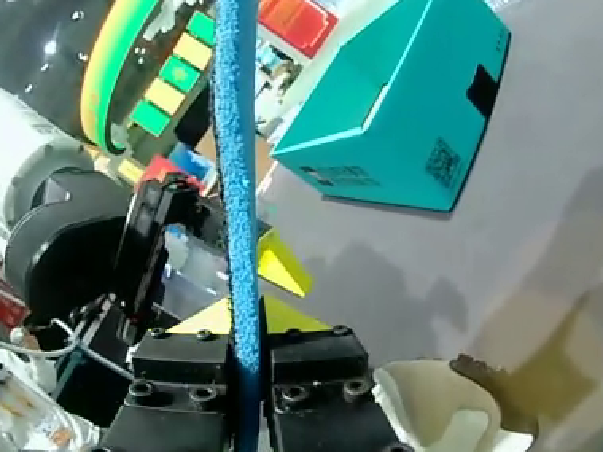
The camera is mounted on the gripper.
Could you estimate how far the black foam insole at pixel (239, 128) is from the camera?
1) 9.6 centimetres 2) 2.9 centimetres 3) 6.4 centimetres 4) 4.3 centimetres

3) 6.4 centimetres

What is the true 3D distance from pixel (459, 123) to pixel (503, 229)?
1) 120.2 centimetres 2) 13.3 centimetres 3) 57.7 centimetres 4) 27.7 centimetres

2) 13.3 centimetres

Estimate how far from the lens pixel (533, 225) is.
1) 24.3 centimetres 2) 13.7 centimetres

1) 24.3 centimetres

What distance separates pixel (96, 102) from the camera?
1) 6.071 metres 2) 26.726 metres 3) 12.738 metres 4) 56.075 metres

1) 6.071 metres

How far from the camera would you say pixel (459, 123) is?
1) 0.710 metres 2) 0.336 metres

2) 0.336 metres

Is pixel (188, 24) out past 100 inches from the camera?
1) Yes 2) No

1) Yes

